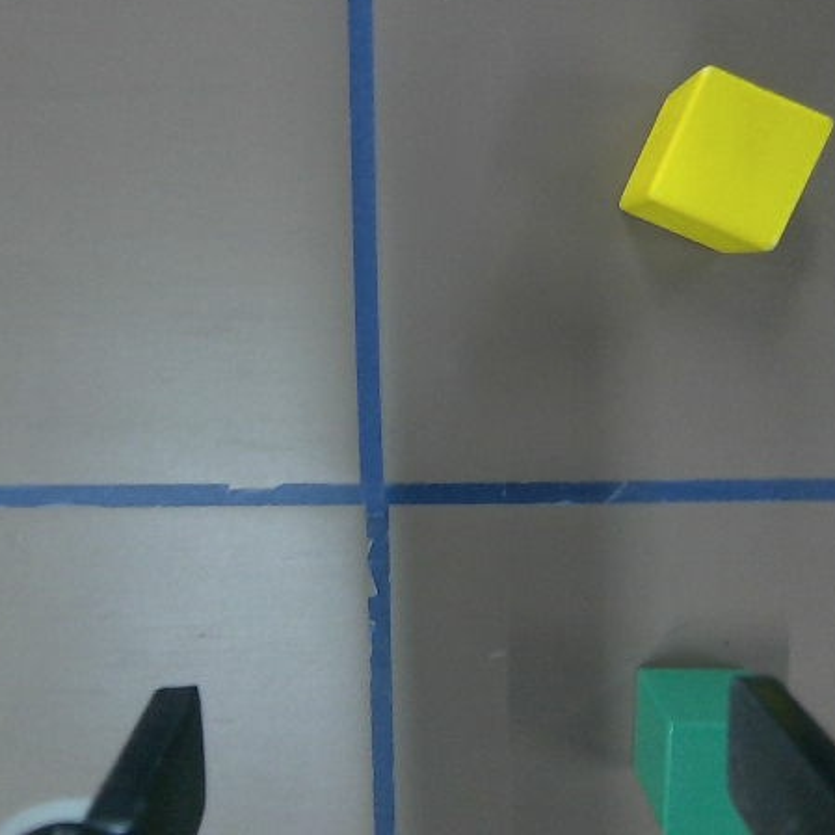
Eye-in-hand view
**Which way should I jog the tool to line it up with the green cube near 681,718, left or right? Tell me briefly.**
Right, that's it.

**How far does the hand need to go straight ahead to be even with the yellow cube near 728,160? Tell me briefly.**
Roughly 5.9 inches.

**Report the horizontal and vertical correction that brings the gripper in line with the yellow cube near 728,160. Use a full sentence.**
4.1 inches to the right and 4.8 inches up should do it.

**Project the fingertip-to-green cube near 681,718 vector onto the approach axis: how long is it? Tell me briefly.**
Estimated 6.6 inches.

**In the hand cam, gripper up or down to aim squarely at the green cube near 681,718? Tell me briefly.**
Looks like down.

